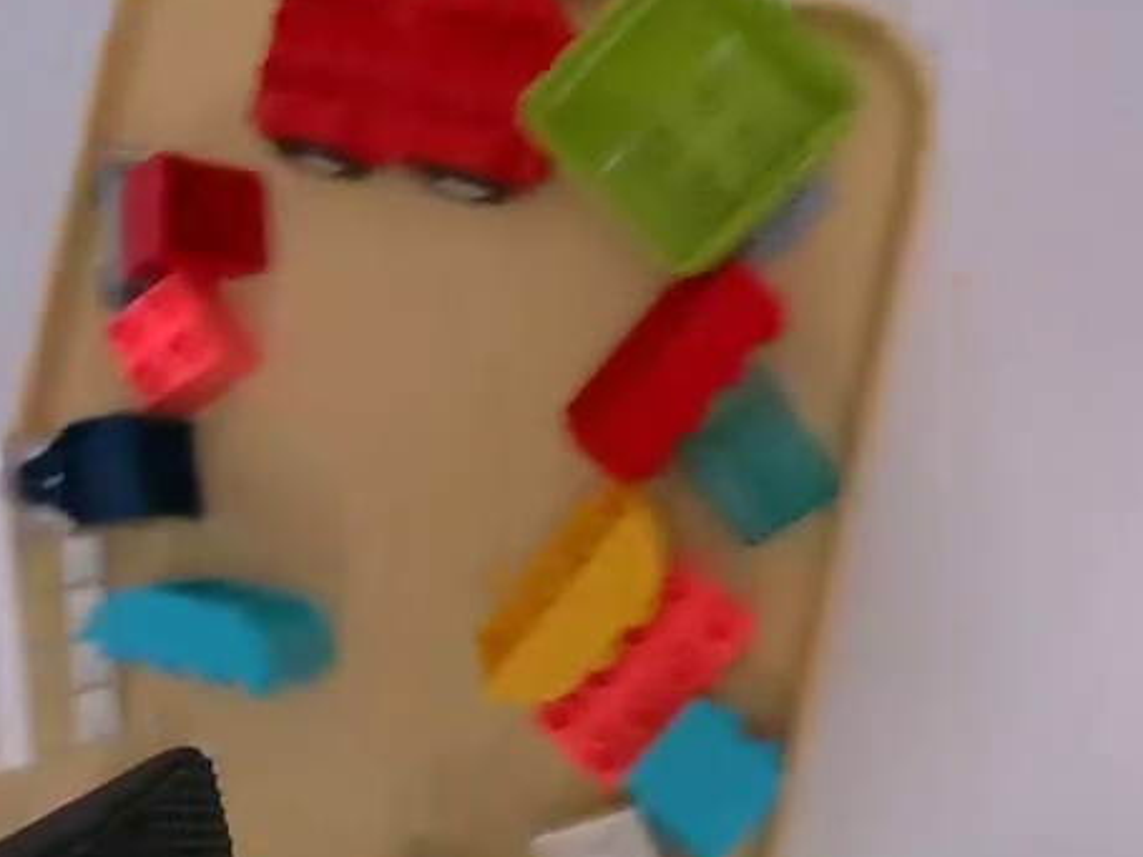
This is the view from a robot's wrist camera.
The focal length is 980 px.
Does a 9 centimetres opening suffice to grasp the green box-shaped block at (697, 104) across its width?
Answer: yep
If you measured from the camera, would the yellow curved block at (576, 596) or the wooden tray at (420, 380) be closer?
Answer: Of the yellow curved block at (576, 596) and the wooden tray at (420, 380), the shallower in depth is the yellow curved block.
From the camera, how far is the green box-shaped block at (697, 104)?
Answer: Seen from the camera, the green box-shaped block at (697, 104) lies at a depth of 25.3 centimetres.
